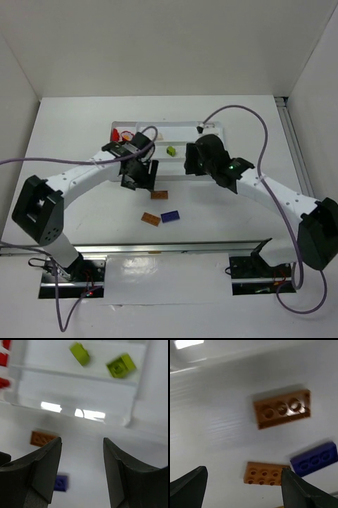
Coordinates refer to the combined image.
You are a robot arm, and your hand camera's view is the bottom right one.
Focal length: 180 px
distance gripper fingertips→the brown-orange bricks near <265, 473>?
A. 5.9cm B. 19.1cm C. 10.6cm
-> C
